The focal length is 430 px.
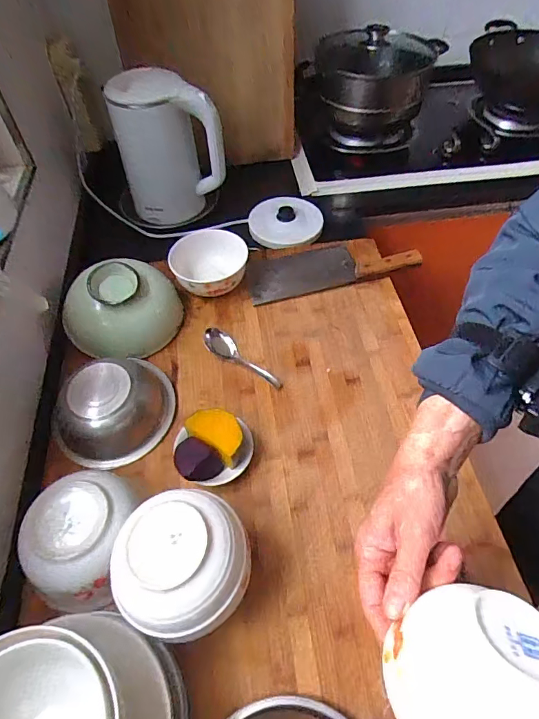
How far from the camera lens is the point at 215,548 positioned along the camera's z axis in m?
0.378

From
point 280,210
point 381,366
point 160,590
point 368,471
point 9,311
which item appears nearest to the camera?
point 160,590

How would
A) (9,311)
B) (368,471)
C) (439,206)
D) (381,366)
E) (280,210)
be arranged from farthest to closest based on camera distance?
1. (439,206)
2. (280,210)
3. (381,366)
4. (368,471)
5. (9,311)

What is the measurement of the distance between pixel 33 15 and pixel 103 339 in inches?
23.07

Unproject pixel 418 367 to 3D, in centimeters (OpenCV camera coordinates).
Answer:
(12.9, 0.7, 37.5)

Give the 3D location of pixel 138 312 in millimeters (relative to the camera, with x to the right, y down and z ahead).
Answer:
(-187, -67, 616)

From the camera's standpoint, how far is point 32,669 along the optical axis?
0.346m

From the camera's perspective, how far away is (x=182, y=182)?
836mm

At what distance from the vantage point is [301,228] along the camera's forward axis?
2.691ft

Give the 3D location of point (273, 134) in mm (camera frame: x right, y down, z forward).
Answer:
(8, -486, 935)

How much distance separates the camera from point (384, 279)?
73.0 cm

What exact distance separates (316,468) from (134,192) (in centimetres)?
66.1

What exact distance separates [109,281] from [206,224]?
12.54 inches

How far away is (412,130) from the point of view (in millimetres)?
1015

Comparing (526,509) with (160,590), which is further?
(526,509)

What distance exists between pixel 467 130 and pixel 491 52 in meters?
0.187

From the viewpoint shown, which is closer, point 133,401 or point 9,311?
point 9,311

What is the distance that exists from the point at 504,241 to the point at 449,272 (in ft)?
2.368

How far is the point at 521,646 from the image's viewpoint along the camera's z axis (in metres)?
0.263

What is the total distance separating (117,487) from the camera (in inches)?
18.13

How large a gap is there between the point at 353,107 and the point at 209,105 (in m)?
0.364

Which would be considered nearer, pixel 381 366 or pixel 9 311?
pixel 9 311

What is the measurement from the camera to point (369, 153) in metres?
1.031
